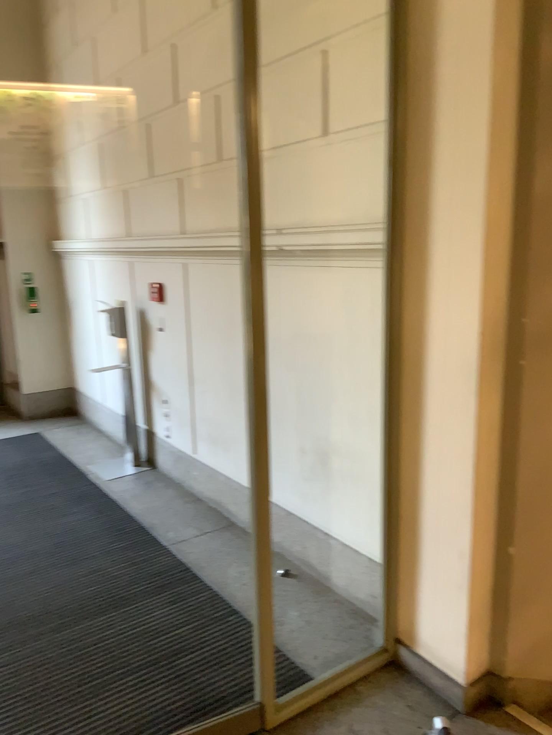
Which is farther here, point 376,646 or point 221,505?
point 221,505

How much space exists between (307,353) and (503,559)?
1.27 metres

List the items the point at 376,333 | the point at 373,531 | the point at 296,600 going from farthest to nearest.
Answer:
the point at 296,600 > the point at 373,531 > the point at 376,333

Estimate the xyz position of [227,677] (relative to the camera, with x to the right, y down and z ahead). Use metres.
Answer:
(-0.20, 1.31, 2.51)

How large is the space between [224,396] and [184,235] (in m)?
1.04

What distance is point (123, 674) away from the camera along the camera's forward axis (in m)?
2.56

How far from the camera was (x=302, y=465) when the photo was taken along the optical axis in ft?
10.4

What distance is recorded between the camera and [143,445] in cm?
486

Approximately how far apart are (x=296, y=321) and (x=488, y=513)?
132cm

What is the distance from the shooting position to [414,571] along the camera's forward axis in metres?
2.49

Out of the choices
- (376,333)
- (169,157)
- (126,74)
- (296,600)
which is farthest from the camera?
(126,74)

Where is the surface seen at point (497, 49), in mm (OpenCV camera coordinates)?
(718, -1004, 1973)

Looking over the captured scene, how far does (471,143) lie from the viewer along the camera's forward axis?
6.73 ft

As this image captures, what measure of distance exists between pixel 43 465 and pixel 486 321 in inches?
155

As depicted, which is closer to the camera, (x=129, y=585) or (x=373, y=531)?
(x=373, y=531)

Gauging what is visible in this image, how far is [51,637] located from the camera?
280 cm

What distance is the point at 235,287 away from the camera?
12.1 feet

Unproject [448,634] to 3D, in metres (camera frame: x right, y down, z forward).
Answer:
(0.66, 1.05, 2.34)

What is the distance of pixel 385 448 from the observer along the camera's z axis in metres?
2.49

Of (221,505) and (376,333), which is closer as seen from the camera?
(376,333)

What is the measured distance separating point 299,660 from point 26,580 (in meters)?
1.61

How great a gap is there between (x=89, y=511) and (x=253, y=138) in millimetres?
2614

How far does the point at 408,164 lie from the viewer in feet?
7.41
